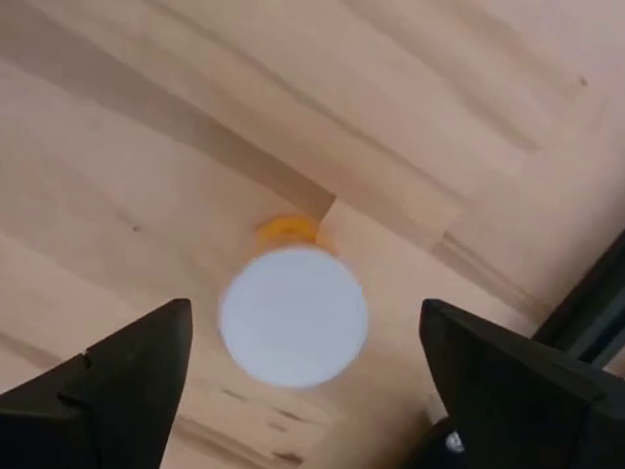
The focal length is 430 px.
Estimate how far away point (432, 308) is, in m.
0.103
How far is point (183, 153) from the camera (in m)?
0.184
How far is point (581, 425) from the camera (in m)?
0.060
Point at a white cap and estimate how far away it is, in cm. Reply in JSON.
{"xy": [293, 302], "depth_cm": 13.1}
